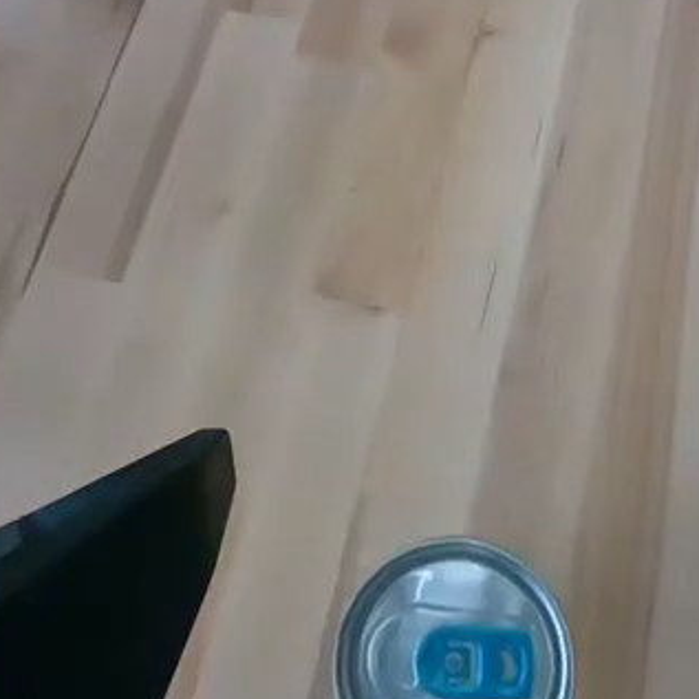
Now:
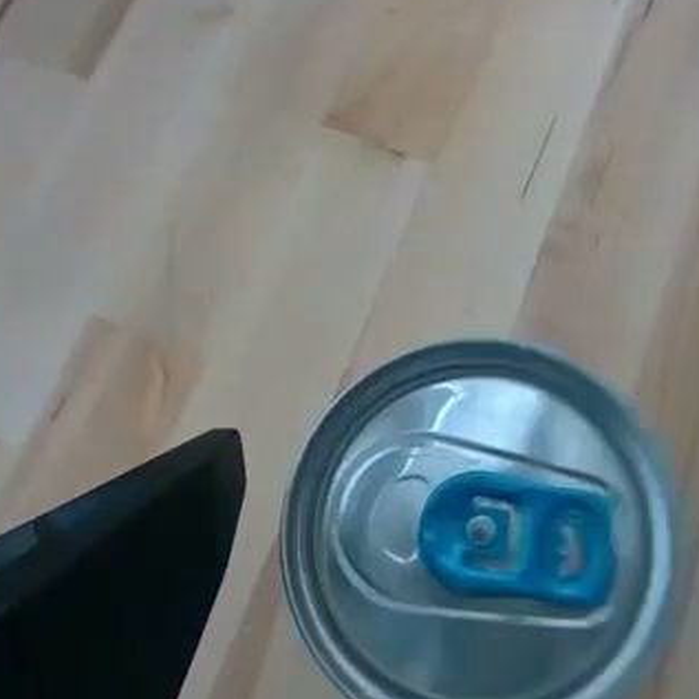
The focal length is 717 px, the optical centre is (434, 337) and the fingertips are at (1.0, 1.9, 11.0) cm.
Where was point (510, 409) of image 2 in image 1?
[466, 581]
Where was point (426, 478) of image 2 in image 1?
[416, 633]
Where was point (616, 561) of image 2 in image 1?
[536, 670]
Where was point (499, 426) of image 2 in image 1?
[459, 594]
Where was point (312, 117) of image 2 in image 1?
[302, 289]
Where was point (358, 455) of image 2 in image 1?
[374, 622]
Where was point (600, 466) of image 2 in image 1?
[523, 610]
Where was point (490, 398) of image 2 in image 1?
[453, 575]
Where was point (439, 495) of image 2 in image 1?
[426, 644]
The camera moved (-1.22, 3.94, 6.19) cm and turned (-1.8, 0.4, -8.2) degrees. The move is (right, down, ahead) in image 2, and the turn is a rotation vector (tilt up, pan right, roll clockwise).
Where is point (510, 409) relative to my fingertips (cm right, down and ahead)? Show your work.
In image 1: (466, 581)
Lens distortion: small
Corrected for the turn = (466, 581) rotated by (1.8, -0.4, 8.2) degrees = (428, 558)
Shift in y = 558 − 409 = 149 px
Pixels from centre = 558 − 337 = 221 px
Depth = (focal length × move down − pixels from centre × move ahead) / shift = (717 × 3.94 − 221 × 6.19) / 149 = (2824.98 − 1367.99) / 149 = 1456.99 / 149 = 9.8 cm
Right of the camera = (x − centre x) × depth / focal length = (510 − 434) × 9.8 / 717 = 1.0 cm
Down from the camera = (y − centre y) × depth / focal length = (409 − 337) × 9.8 / 717 = 1.0 cm
From the fingertips = (right, down, depth) − fingertips = (1.0, 1.0, 9.8) − (1.0, 1.9, 11.0) = (0.0, -0.9, -1.2) cm
Between the fingers? maybe
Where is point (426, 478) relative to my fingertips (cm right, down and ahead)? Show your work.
In image 1: (416, 633)
Lens distortion: small
Corrected for the turn = (416, 633) rotated by (1.8, -0.4, 8.2) degrees = (371, 601)
Shift in y = 601 − 478 = 123 px
Pixels from centre = 601 − 337 = 264 px
Depth = (focal length × move down − pixels from centre × move ahead) / shift = (717 × 3.94 − 264 × 6.19) / 123 = (2824.98 − 1634.16) / 123 = 1190.82 / 123 = 9.7 cm
Right of the camera = (x − centre x) × depth / focal length = (426 − 434) × 9.7 / 717 = -0.1 cm
Down from the camera = (y − centre y) × depth / focal length = (478 − 337) × 9.7 / 717 = 1.9 cm
From the fingertips = (right, down, depth) − fingertips = (-0.1, 1.9, 9.7) − (1.0, 1.9, 11.0) = (-1.1, 0.0, -1.3) cm
Between the fingers? yes
